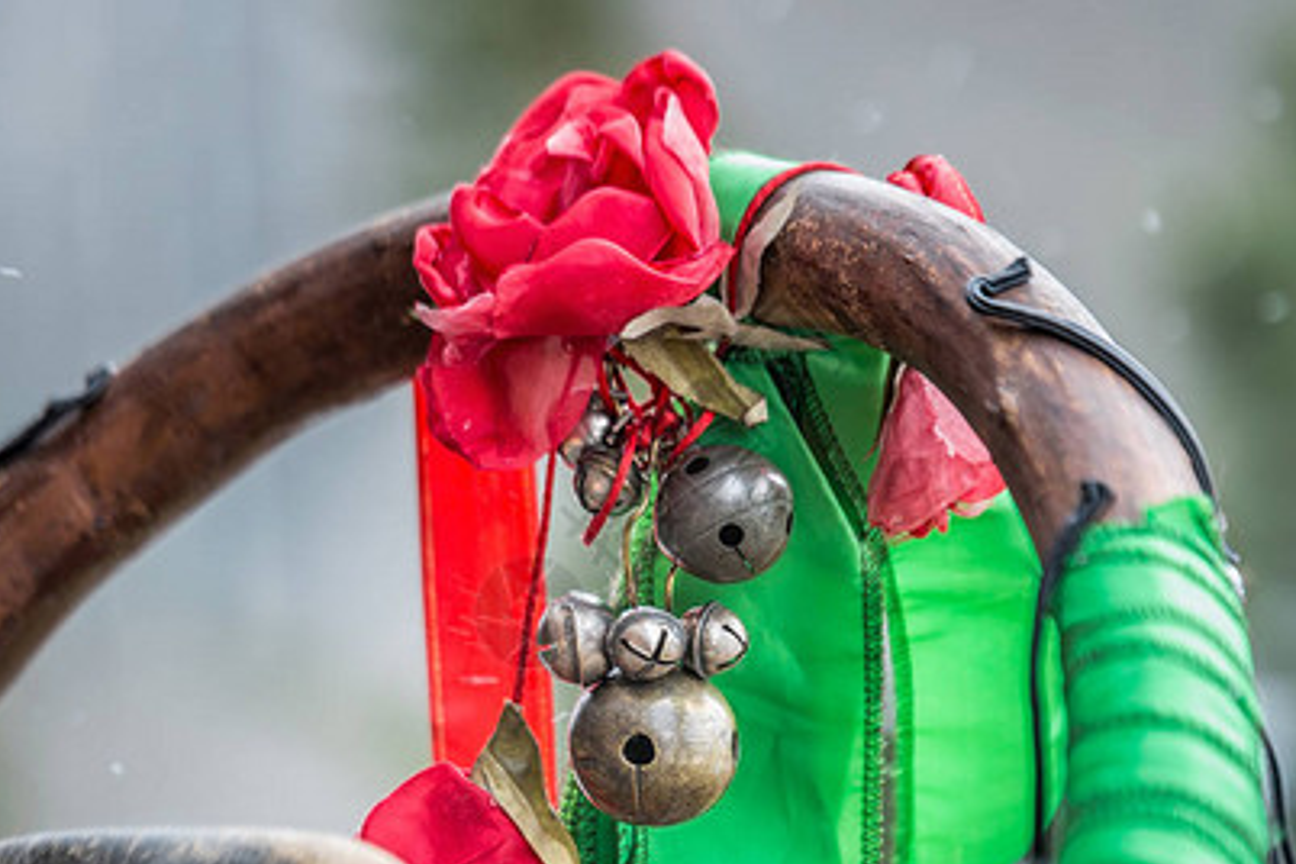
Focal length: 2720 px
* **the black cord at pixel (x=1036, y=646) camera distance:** 24.6 inches
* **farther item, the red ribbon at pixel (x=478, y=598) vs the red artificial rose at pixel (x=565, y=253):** the red ribbon
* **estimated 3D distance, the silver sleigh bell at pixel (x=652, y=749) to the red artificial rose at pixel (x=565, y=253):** 5.3 inches
